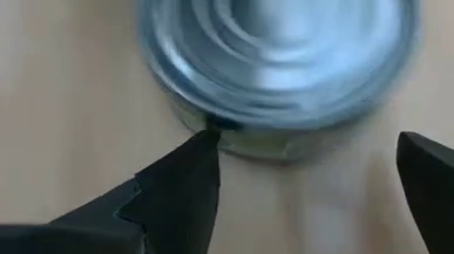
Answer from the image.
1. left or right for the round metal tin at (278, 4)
left
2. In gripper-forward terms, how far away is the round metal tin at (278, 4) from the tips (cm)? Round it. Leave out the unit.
2
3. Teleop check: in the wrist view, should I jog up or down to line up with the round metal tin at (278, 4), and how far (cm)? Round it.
up 4
